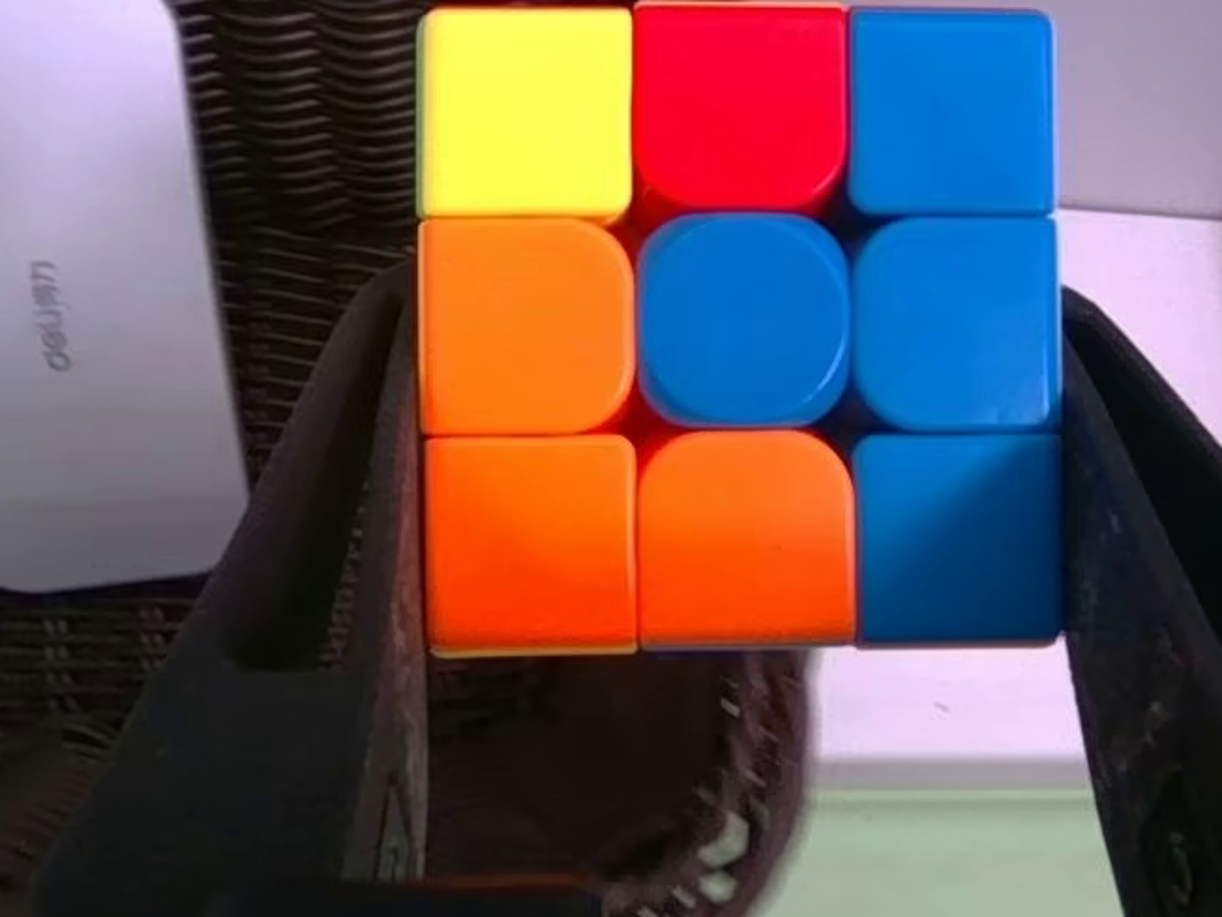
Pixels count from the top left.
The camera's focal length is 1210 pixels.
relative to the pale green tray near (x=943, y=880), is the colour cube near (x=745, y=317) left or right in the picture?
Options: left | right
left
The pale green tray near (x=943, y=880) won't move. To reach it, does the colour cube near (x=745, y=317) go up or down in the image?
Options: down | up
down
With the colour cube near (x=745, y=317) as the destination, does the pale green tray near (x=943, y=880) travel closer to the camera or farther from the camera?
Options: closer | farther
closer
